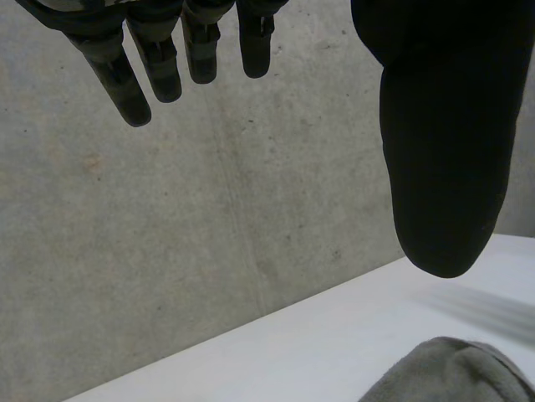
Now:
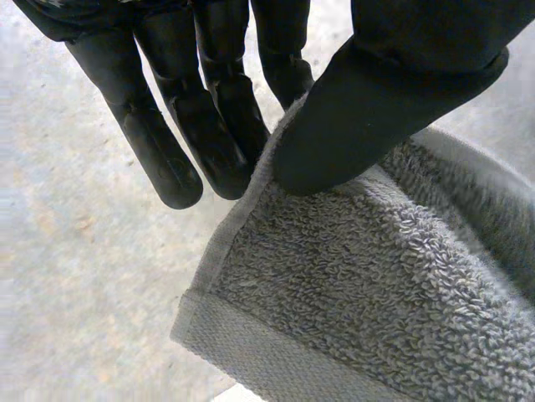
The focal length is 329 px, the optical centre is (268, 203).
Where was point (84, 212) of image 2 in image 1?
[93, 150]
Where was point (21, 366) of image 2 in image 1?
[21, 286]
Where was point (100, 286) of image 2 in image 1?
[102, 223]
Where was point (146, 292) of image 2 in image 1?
[145, 236]
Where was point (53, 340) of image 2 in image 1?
[53, 267]
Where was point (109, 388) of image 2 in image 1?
[101, 319]
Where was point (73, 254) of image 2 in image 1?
[78, 189]
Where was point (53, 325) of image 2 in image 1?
[53, 253]
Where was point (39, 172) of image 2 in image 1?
[53, 104]
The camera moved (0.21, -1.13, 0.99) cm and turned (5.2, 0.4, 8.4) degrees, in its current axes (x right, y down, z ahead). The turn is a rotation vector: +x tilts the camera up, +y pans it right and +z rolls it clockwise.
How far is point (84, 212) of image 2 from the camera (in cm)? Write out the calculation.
Match in image 1: (93, 150)
Lens distortion: small
Corrected for the turn = (93, 150) rotated by (-5.2, -0.4, -8.4) degrees = (88, 206)
Disparity in y = 206 - 212 = -6 px, too small to triangulate
Depth ≈ 60.0 cm
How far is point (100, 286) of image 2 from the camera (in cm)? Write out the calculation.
Match in image 1: (102, 223)
Lens distortion: small
Corrected for the turn = (102, 223) rotated by (-5.2, -0.4, -8.4) degrees = (104, 278)
Disparity in y = 278 - 286 = -8 px, too small to triangulate
Depth ≈ 59.6 cm
